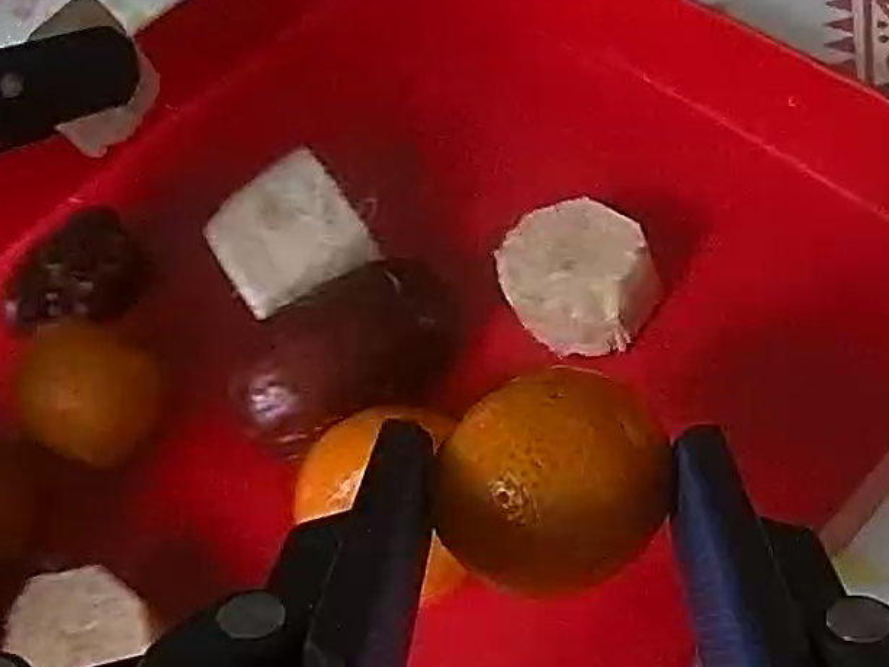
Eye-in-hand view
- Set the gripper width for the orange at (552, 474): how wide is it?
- approx. 1.3 inches
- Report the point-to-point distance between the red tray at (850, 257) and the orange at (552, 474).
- approx. 4.0 inches
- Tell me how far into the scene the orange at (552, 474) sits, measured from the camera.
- approx. 4.4 inches
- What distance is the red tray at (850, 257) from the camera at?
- approx. 7.3 inches
